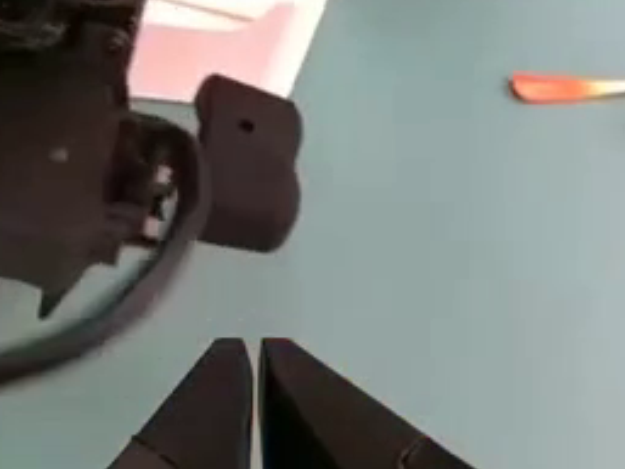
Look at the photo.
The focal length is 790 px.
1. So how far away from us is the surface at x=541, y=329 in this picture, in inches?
~15.1 inches
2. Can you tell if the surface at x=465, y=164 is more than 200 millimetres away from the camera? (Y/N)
Y
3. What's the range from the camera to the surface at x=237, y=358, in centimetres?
~9.7 centimetres
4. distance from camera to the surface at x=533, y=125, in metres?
~0.467 metres
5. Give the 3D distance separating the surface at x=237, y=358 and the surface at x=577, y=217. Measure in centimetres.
~36.3 centimetres
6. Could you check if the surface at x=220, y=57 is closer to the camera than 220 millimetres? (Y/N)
N
